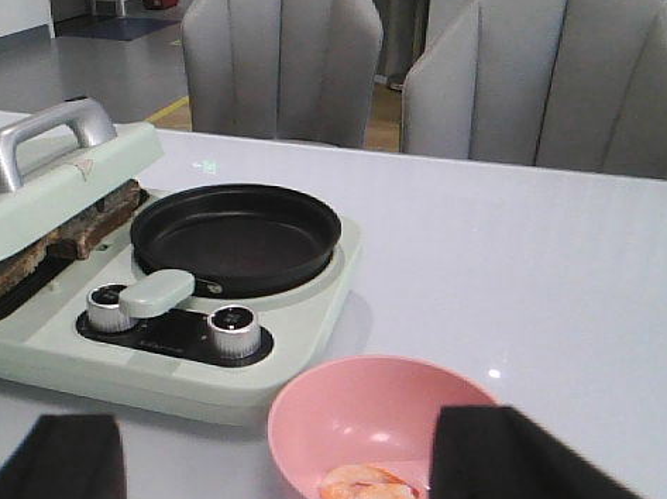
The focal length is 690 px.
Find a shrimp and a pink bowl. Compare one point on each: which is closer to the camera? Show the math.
Shrimp: at (367, 492), depth ≈ 36.8 cm
Pink bowl: at (360, 408), depth ≈ 41.4 cm
Compare the depths: 36.8 < 41.4
Answer: shrimp
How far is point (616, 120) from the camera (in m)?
1.169
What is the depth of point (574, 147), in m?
1.223
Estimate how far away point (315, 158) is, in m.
0.874
